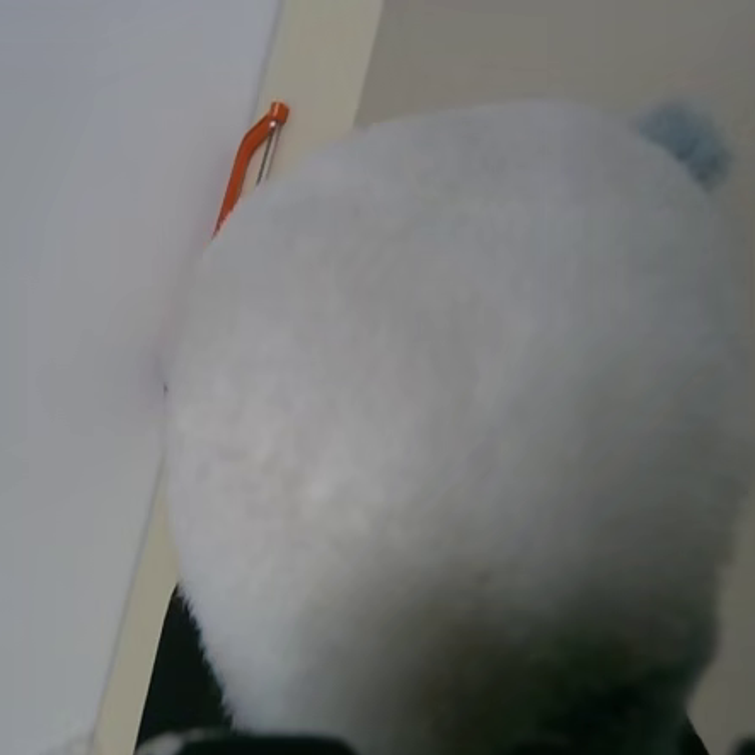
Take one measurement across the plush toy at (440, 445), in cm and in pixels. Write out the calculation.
Physical size ≈ 8.6 cm
Edge pixels: (167, 479), (745, 408)
Apparent size = √((745 - 167)² + (479 - 408)²) = 582 px
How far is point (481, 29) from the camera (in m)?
0.291
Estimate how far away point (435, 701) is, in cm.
8.4
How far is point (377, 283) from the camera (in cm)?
9.5
